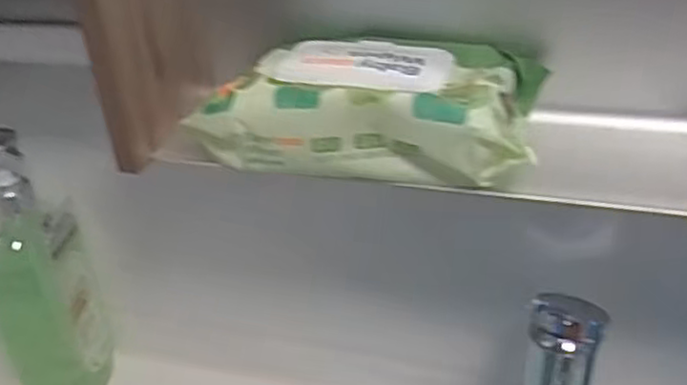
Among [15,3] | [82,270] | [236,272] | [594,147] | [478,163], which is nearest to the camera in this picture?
[478,163]

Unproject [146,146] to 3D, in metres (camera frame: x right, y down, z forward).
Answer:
(-0.122, -0.029, 0.426)

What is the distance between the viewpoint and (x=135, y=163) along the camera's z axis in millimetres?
422

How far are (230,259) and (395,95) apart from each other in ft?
2.06

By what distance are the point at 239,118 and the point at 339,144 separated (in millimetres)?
56

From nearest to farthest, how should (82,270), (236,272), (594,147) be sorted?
(594,147)
(82,270)
(236,272)

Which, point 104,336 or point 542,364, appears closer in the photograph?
point 542,364

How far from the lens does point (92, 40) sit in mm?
375

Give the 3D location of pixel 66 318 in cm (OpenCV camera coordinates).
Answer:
(-24.8, 11.3, 61.7)

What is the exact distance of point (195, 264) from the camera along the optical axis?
36.56 inches

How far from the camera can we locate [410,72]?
0.38 metres

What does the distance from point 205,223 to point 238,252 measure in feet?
0.19

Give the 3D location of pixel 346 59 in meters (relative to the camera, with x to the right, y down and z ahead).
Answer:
(0.002, -0.076, 0.392)

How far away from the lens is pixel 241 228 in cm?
93.7

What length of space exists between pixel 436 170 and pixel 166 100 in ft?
0.60

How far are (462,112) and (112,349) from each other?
0.50 m

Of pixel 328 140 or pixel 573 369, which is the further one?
pixel 573 369

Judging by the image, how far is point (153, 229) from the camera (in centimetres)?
90.7

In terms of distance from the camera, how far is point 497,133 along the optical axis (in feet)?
1.10

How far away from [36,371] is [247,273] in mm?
342

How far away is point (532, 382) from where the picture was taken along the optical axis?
47.0 centimetres

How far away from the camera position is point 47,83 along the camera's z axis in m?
0.60
